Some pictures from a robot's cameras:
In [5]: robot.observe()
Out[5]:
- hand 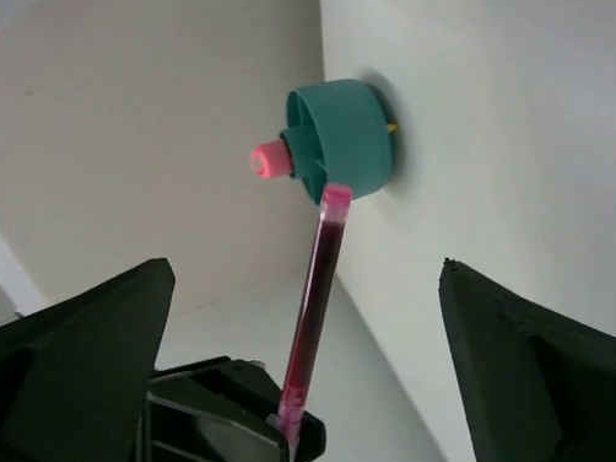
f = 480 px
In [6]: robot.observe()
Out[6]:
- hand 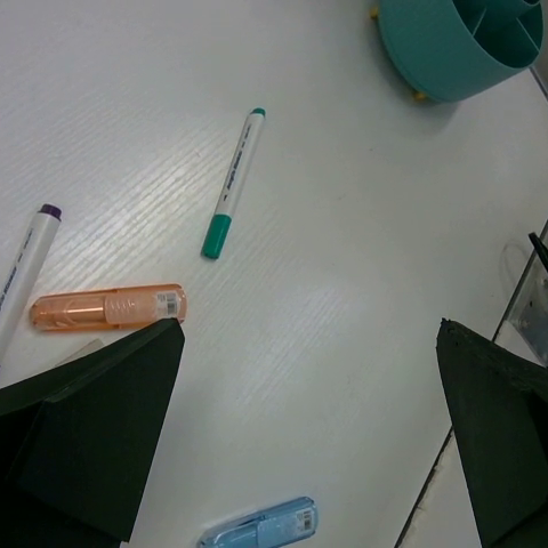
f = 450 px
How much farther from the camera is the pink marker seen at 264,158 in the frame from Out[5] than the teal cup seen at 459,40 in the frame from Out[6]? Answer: 19.1 cm.
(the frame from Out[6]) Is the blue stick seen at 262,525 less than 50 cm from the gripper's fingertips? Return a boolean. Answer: True
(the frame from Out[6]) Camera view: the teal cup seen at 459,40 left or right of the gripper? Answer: Right.
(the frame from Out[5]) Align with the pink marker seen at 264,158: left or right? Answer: Left.
